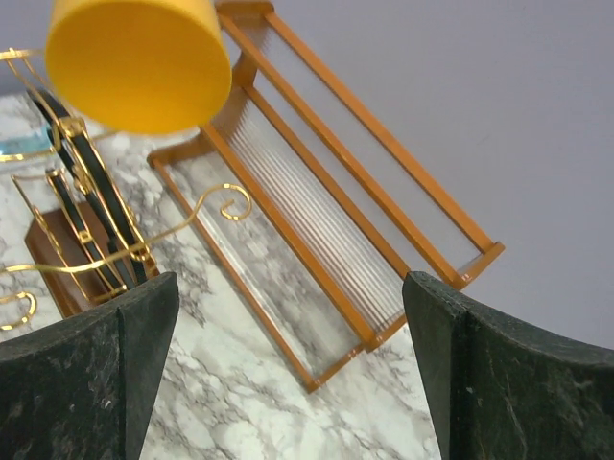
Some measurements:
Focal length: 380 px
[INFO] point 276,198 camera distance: 0.581 m
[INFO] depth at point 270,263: 0.676 m
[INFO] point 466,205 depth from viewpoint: 0.594 m
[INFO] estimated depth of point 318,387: 0.546 m
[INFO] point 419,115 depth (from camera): 0.591 m
